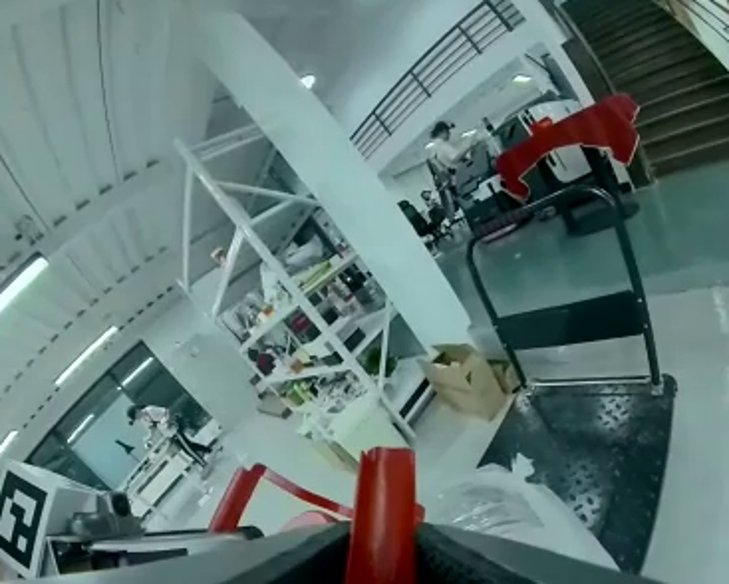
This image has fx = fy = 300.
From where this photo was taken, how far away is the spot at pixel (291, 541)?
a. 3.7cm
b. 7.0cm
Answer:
b
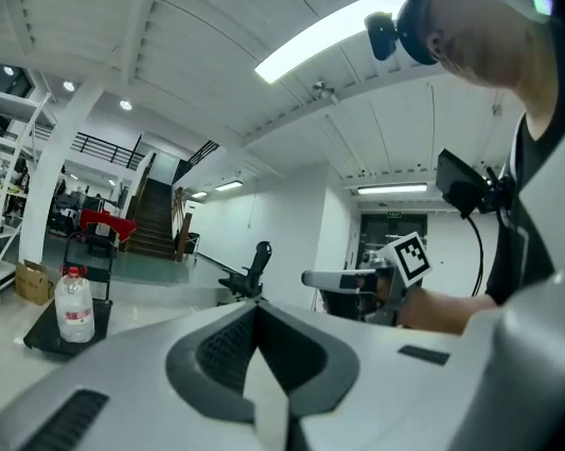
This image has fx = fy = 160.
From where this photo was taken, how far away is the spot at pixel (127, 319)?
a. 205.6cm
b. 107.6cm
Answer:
b
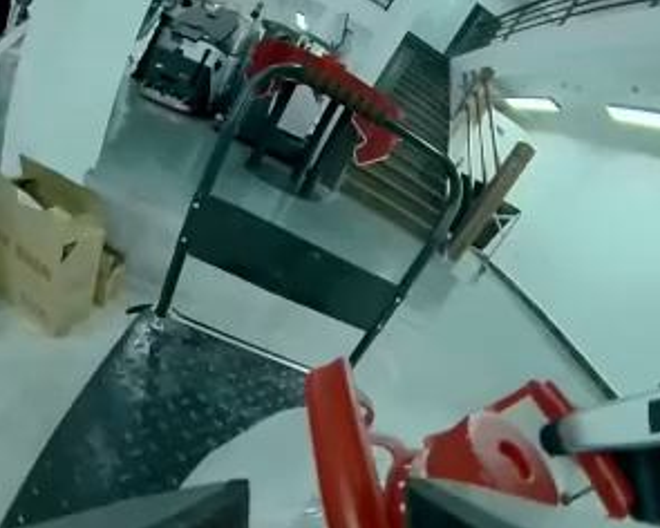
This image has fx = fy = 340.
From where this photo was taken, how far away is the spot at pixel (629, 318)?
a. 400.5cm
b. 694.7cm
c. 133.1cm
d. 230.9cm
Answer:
d
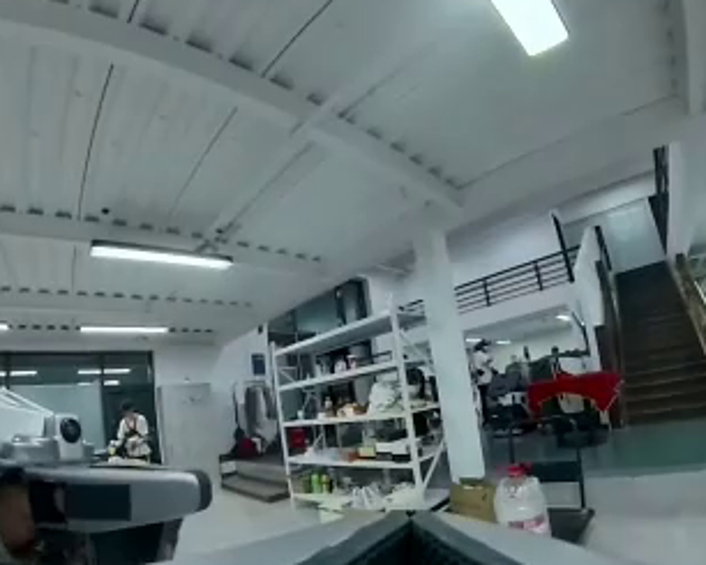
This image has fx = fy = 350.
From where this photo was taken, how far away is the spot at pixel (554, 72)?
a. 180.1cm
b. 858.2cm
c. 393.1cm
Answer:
a
